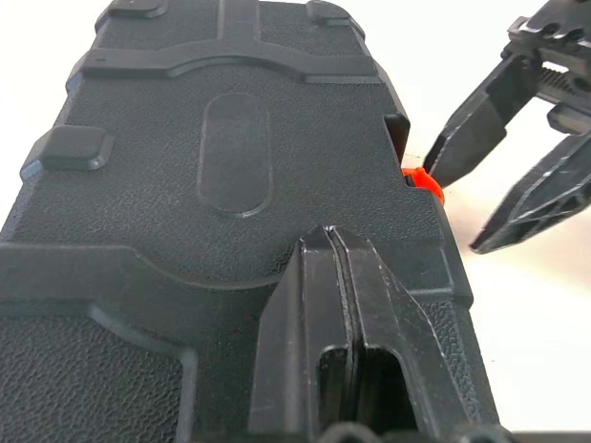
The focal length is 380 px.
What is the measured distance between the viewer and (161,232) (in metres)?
0.106

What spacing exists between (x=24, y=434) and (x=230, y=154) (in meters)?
0.086

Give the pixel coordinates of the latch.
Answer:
[423,183]

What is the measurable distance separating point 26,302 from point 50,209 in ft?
0.096

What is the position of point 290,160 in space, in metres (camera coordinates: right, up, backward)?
(-0.002, 0.020, -0.122)

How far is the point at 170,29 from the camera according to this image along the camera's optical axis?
0.168 m

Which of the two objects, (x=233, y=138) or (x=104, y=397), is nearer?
(x=104, y=397)

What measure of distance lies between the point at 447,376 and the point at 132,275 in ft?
0.253

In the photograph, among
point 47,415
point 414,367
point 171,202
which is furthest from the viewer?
point 171,202

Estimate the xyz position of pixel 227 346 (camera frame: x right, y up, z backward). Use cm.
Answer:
(-1.6, -2.9, -8.7)

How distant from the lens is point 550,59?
0.484 feet

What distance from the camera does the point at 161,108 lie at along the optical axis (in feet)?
0.430

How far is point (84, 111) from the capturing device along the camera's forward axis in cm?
13.1

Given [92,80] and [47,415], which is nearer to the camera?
[47,415]

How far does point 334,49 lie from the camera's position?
0.165 m

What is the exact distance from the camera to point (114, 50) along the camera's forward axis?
0.154 meters

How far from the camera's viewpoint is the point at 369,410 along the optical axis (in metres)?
0.060

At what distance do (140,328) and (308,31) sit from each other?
0.145 meters
